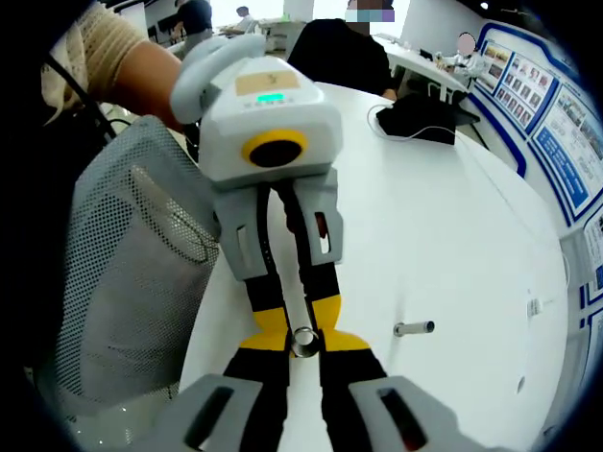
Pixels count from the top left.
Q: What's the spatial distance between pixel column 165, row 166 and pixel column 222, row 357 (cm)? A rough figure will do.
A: 20 cm
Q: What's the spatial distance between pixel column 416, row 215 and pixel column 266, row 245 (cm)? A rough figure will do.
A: 23 cm
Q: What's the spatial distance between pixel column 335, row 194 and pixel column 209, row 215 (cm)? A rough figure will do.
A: 16 cm
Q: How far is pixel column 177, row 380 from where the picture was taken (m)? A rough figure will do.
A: 0.20 m
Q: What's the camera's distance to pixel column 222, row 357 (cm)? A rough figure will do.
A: 16 cm
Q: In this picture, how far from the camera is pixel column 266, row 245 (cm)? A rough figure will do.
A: 13 cm
